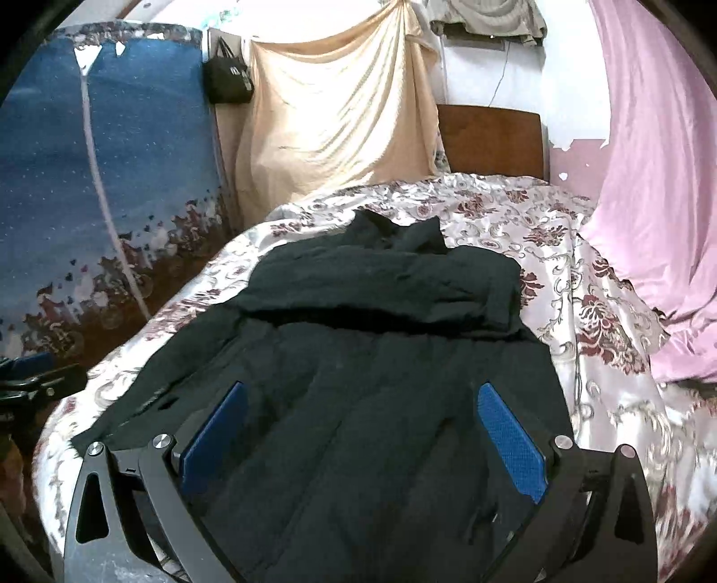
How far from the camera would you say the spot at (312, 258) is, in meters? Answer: around 0.479 m
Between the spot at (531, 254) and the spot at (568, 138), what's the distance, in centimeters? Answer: around 123.1 cm
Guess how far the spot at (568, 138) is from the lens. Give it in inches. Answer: around 40.6 in
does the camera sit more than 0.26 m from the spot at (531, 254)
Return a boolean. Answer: true
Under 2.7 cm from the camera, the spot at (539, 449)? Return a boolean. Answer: false
